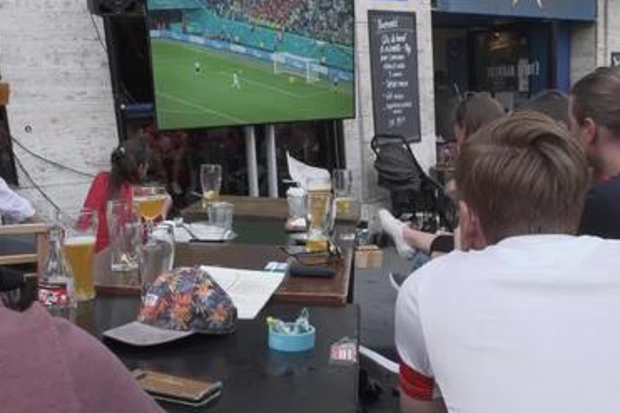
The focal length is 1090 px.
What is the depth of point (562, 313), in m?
1.674
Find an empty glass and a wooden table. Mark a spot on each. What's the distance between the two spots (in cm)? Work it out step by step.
Empty glass: pixel (122, 234), depth ~ 261.1 cm
Wooden table: pixel (243, 261), depth ~ 262.1 cm
Offset across the image ~ 29.5 cm
Depth offset = 262.1 - 261.1 = 1.0 cm
Distance = sqrt(offset across the image**2 + depth offset**2) = sqrt(29.5**2 + 1.0**2) = 29.5 cm
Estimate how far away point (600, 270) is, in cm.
169.8
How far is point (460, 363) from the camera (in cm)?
172.9
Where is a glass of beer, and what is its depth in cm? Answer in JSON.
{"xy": [81, 251], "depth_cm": 230.8}
